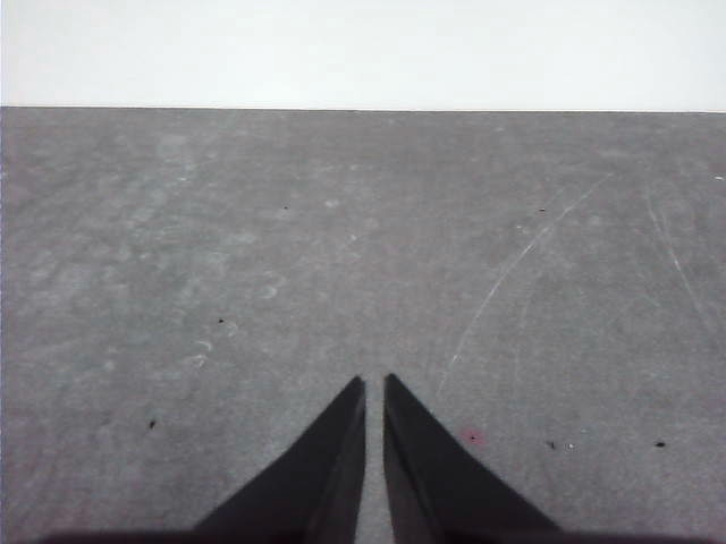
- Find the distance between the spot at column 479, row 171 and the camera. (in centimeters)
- ~52.5 cm.
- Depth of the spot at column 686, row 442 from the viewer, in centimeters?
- ~25.0 cm.
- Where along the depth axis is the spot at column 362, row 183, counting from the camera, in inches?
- ~19.7 in.
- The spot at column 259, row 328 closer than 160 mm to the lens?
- Nope.
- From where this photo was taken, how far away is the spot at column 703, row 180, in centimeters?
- ~50.9 cm.
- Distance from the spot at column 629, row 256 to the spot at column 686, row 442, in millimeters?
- ~176 mm.
